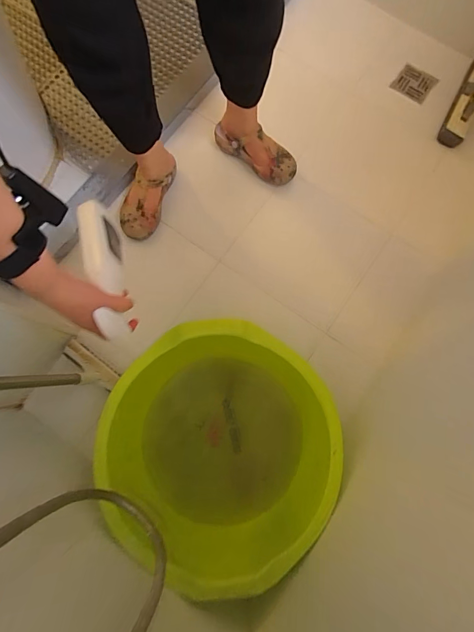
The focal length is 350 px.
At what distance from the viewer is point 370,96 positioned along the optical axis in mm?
1099

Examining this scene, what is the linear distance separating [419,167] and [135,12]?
2.740 ft

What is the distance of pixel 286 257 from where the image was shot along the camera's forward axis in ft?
2.963

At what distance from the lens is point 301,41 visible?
3.624 ft

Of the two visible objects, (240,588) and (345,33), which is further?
(345,33)

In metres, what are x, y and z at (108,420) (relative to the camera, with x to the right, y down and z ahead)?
(-0.214, 0.174, 0.581)

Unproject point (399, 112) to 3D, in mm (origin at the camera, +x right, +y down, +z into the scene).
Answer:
(499, -622, 1066)

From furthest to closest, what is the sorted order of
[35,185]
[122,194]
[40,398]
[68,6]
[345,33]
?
[345,33]
[122,194]
[40,398]
[68,6]
[35,185]

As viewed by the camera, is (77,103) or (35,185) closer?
(35,185)

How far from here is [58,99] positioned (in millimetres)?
951

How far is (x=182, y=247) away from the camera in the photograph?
87.4cm

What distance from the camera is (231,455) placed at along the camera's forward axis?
735 millimetres

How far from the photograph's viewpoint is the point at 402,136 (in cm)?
105.5

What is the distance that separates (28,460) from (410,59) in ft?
4.821

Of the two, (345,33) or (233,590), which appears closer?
(233,590)

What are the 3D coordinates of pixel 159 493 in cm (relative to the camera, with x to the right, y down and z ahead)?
(-15.1, 34.5, 67.6)

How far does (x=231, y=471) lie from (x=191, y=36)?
3.840 ft

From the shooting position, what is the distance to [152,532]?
0.506 meters

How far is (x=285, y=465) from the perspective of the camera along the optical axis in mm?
719

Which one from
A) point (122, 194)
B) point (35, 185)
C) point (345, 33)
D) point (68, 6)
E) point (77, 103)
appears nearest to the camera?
point (35, 185)

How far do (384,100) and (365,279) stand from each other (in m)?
0.641

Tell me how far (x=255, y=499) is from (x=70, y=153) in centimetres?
93.6

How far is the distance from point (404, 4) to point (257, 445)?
1319mm
